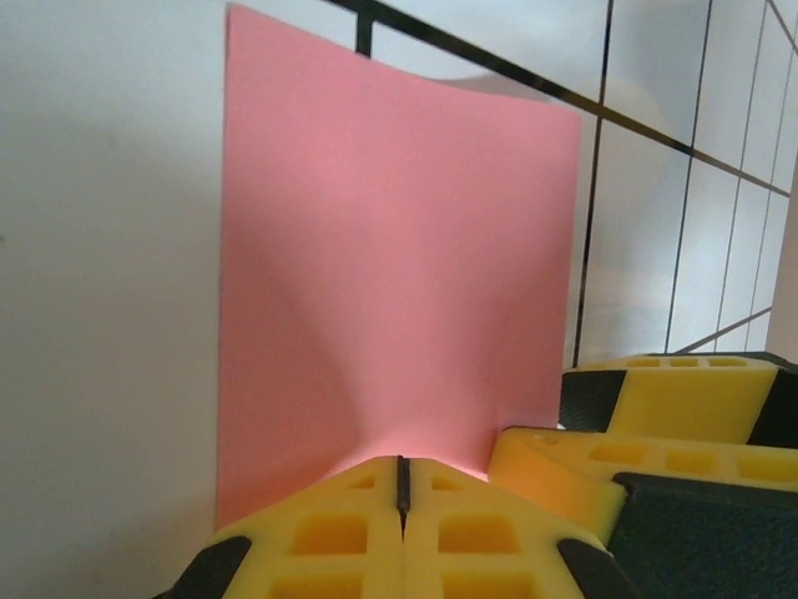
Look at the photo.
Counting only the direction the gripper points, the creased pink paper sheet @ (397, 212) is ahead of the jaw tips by 3.0 cm.
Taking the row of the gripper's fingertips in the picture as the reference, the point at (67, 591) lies below it.
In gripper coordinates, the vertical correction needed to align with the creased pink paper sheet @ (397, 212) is 4.4 cm up.
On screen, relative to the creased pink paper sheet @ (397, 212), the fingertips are lower.
